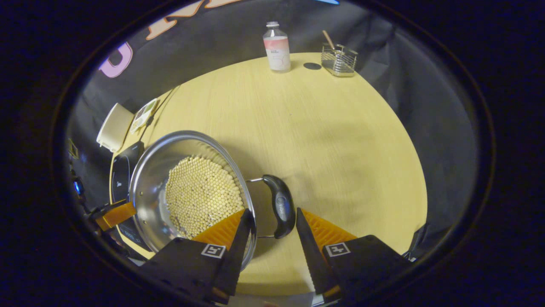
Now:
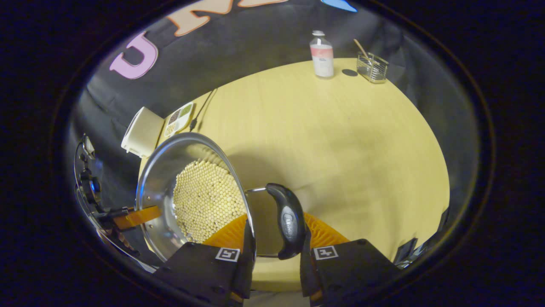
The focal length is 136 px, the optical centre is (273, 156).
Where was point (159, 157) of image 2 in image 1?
moved
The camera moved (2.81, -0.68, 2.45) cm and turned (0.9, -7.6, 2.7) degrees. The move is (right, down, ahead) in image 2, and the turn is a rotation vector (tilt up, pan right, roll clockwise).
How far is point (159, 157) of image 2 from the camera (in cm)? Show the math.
Same point in image 1: it moved, so can't triangulate
Depth by eye ≈ 18.3 cm
